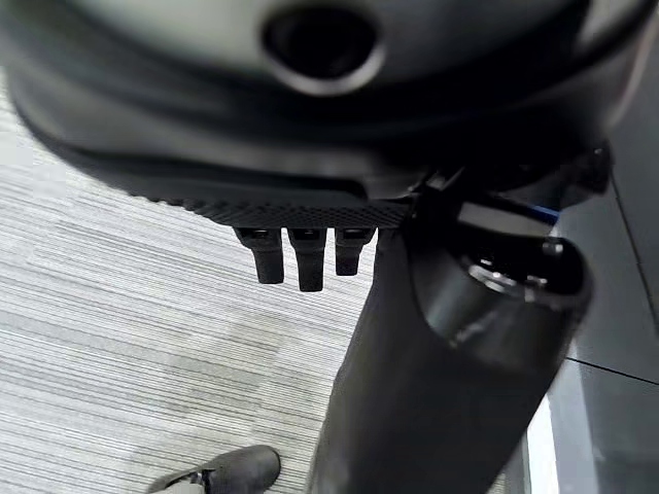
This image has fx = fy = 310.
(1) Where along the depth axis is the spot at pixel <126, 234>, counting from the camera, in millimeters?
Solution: 586
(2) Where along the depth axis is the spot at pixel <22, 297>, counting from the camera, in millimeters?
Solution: 508
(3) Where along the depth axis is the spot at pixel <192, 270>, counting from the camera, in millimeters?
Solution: 597
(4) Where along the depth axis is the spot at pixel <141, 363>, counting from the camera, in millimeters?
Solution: 524
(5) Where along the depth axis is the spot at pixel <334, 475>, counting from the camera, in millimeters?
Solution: 94
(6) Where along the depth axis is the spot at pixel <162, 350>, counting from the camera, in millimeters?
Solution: 538
